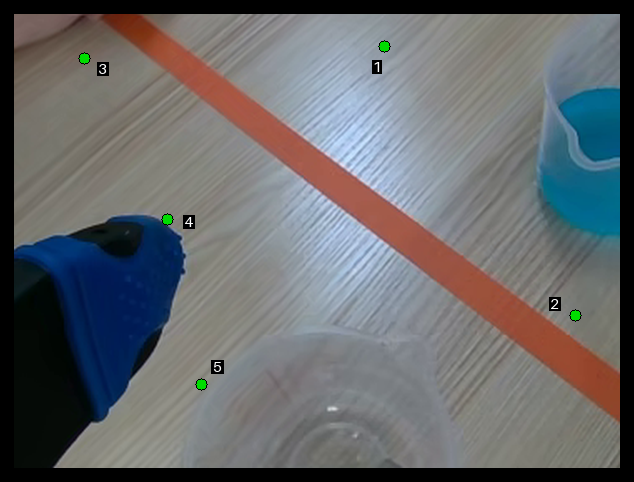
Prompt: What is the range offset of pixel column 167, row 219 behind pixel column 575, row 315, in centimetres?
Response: around 6.1 cm

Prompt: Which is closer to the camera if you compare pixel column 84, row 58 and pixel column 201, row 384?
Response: pixel column 201, row 384

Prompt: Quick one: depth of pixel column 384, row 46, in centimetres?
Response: around 41.5 cm

